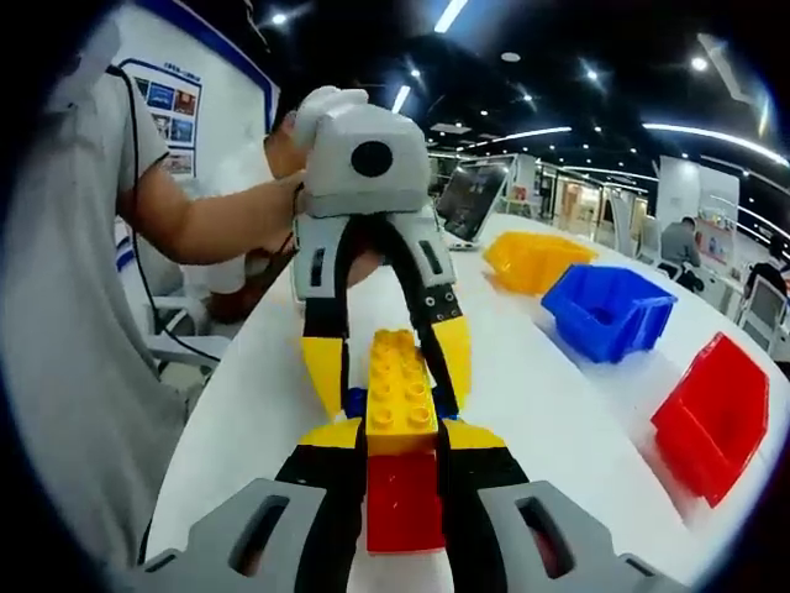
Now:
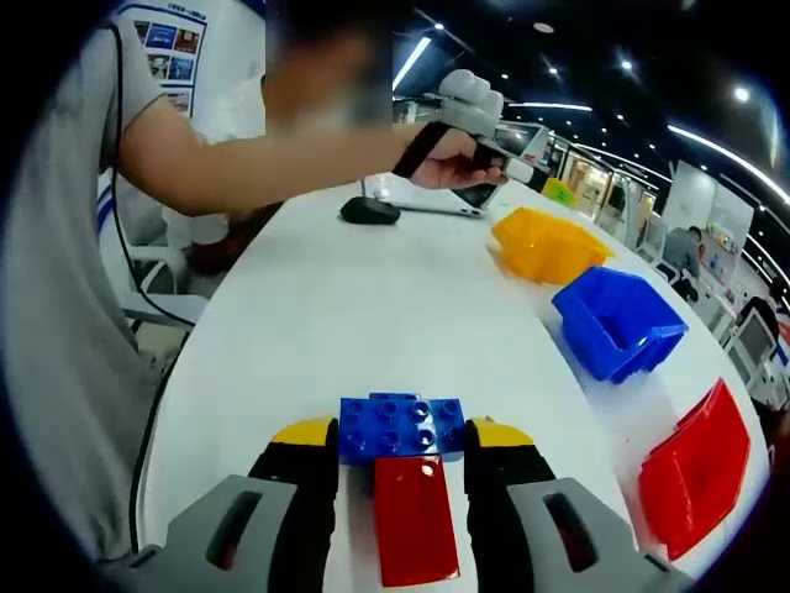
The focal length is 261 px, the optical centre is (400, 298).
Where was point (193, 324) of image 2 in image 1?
[218, 359]
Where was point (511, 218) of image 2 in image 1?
[498, 242]
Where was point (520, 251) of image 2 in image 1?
[511, 270]
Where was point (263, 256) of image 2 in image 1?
[282, 297]
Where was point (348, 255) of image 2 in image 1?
[357, 291]
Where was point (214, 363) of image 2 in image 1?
[245, 377]
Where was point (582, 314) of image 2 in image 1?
[568, 307]
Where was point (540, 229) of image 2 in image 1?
[523, 246]
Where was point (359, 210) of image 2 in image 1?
hidden
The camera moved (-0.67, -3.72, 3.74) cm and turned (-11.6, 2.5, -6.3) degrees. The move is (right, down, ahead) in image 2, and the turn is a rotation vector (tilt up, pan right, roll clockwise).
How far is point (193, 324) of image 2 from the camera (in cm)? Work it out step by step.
Same point in image 1: (218, 359)
Lens distortion: too large to triangulate
Depth ≈ 25.8 cm
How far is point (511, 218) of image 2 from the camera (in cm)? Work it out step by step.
Same point in image 1: (498, 242)
Lens distortion: too large to triangulate
Depth ≈ 37.6 cm
